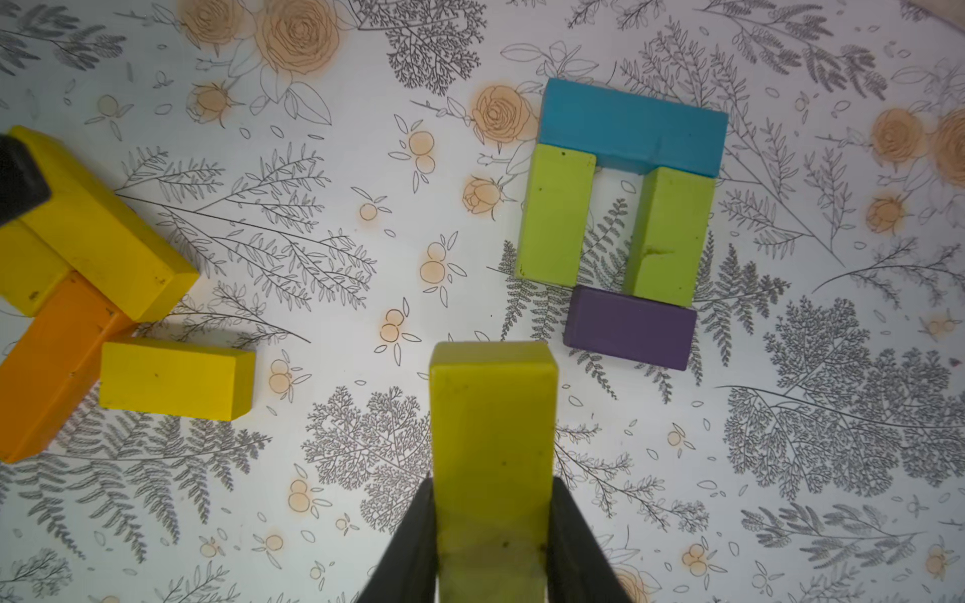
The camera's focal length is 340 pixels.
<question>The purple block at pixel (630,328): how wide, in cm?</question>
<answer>2.9 cm</answer>
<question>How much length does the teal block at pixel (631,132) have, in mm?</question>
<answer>89 mm</answer>
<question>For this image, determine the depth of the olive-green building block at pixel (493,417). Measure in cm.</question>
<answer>7.7 cm</answer>
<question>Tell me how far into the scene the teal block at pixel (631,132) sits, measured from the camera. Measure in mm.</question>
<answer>161 mm</answer>
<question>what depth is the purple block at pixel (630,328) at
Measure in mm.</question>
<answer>166 mm</answer>
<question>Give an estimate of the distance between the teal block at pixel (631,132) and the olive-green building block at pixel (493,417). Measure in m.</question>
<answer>0.147 m</answer>
